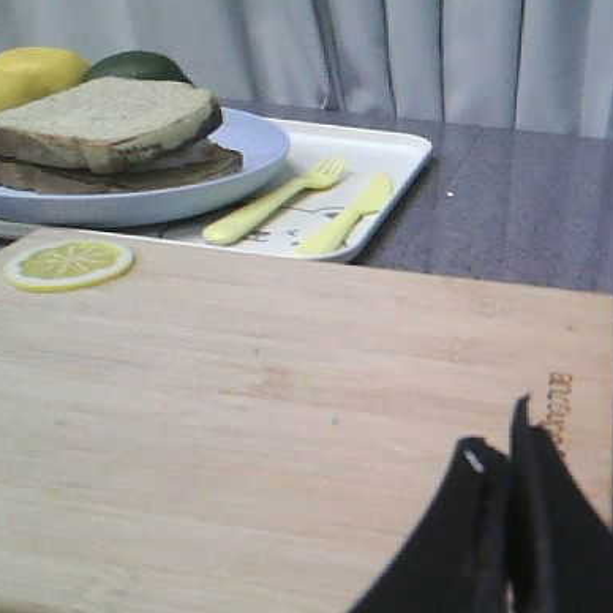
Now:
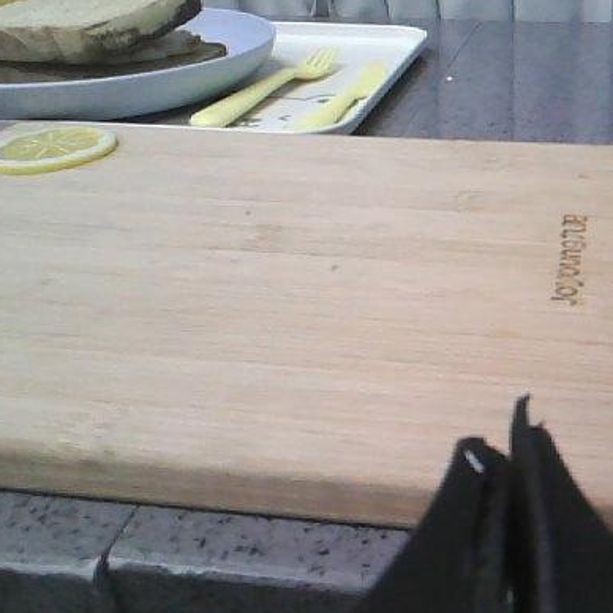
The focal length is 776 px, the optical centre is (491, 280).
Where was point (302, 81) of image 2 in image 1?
[312, 190]
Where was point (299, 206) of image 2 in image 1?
[304, 345]
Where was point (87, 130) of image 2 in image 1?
[106, 245]
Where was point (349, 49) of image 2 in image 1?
[356, 156]
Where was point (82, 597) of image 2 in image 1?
out of view
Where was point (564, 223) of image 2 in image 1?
[551, 382]
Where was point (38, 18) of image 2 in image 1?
[67, 124]
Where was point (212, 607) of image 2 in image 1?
out of view
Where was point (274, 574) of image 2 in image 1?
out of view
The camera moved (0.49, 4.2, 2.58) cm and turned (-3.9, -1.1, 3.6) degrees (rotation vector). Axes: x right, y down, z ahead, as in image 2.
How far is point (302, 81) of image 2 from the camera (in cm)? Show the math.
Match in image 1: (312, 190)
Lens distortion: small
Corrected for the turn = (312, 190) rotated by (3.9, 1.1, -3.6) degrees = (319, 148)
Disparity in y = 148 - 81 = 67 px
Pixels from centre = 148 - 280 = -132 px
Depth = (focal length * move down - pixels from centre * move ahead) / disparity = (776 * 4.2 - (-132) * 2.58) / 67 = (3259.2 - (-340.56)) / 67 = 3599.76 / 67 = 53.7 cm
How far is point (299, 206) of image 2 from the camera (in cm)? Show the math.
Match in image 1: (304, 345)
Lens distortion: small
Corrected for the turn = (304, 345) rotated by (3.9, 1.1, -3.6) degrees = (323, 303)
Disparity in y = 303 - 206 = 97 px
Pixels from centre = 303 - 280 = 23 px
Depth = (focal length * move down - pixels from centre * move ahead) / disparity = (776 * 4.2 - 23 * 2.58) / 97 = (3259.2 - 59.34) / 97 = 3199.86 / 97 = 33.0 cm
